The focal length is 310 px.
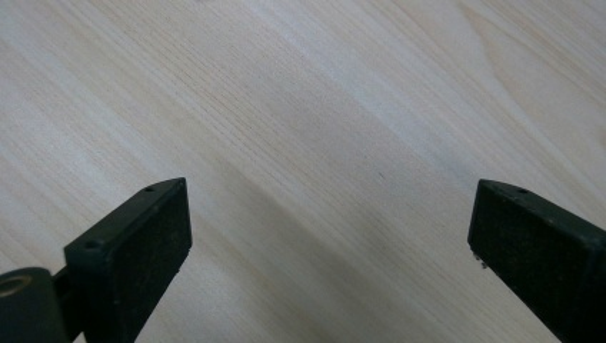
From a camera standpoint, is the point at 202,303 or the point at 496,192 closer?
the point at 496,192

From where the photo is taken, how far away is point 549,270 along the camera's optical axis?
0.067 meters

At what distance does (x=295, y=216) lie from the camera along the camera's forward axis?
0.422ft

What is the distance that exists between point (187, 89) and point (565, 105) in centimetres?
16.9

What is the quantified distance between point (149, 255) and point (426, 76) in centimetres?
12.9

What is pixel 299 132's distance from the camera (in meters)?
0.133

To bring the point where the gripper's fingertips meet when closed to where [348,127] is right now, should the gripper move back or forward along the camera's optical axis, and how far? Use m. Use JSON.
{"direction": "forward", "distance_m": 0.022}

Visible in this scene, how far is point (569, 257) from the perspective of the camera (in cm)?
6.2

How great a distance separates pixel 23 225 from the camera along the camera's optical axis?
12.4 centimetres

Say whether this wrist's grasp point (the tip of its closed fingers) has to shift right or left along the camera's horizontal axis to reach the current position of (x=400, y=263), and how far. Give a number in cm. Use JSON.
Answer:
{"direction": "right", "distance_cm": 3.2}

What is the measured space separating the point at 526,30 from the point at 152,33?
0.171m

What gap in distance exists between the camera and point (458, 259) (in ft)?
0.424

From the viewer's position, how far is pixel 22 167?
0.416ft

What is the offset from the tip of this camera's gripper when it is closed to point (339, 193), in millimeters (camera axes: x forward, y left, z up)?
(18, -7, -3)

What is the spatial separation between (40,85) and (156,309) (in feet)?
0.349

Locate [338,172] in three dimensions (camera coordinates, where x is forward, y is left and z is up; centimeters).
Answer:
(13.2, -1.5, 0.0)

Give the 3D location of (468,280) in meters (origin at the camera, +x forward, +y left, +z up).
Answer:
(0.128, -0.069, -0.046)

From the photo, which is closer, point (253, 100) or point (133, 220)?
point (133, 220)

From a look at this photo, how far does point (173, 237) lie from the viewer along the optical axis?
0.080 m

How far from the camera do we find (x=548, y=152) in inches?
5.39

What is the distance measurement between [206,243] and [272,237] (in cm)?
2.7

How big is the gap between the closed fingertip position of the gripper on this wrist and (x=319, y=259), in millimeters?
33

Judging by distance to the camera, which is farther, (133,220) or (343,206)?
(343,206)

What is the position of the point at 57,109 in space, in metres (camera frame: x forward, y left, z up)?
(0.130, 0.103, 0.026)

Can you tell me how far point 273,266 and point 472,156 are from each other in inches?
3.84
